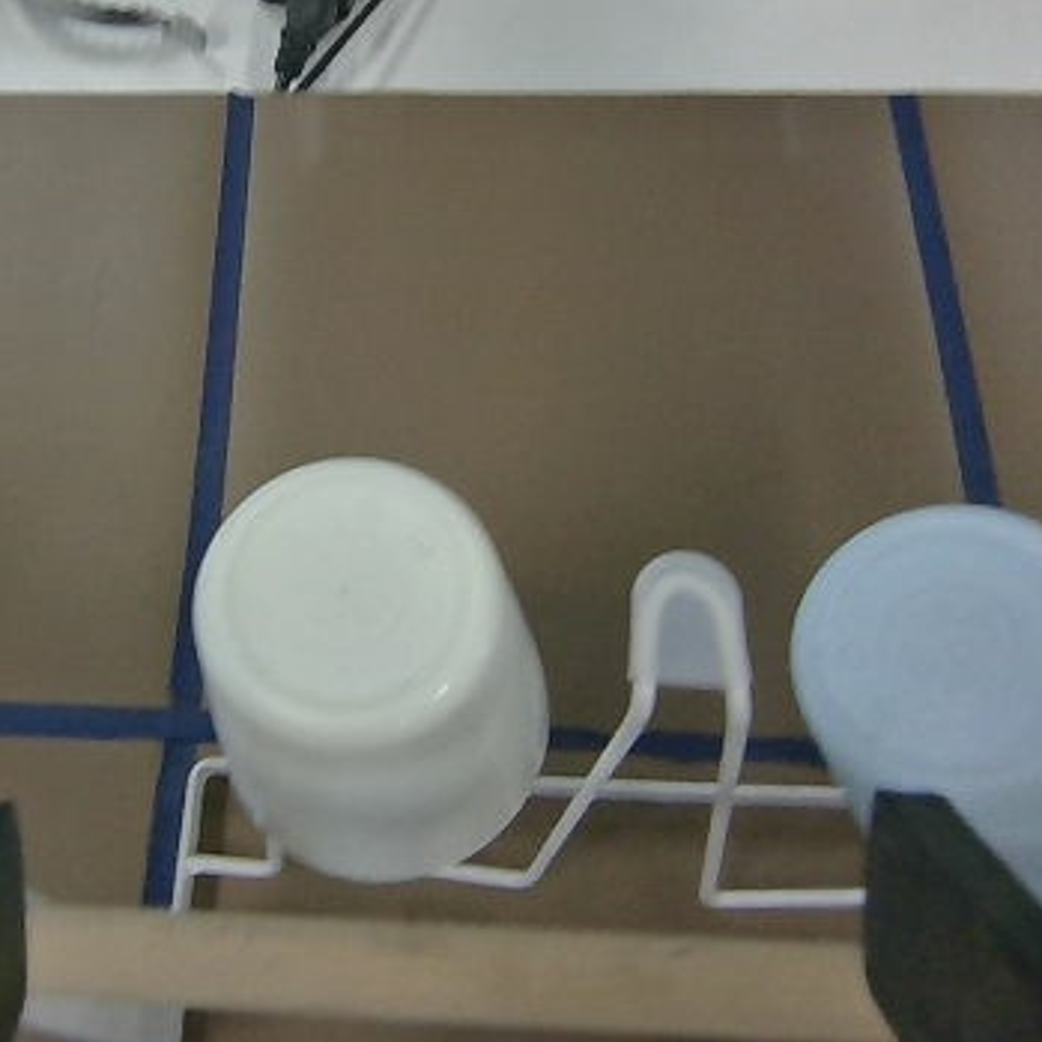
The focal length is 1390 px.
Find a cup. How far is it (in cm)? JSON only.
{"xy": [365, 646], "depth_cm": 24.7}
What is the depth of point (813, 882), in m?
0.369
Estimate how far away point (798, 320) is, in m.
0.453
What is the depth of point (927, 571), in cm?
25.7
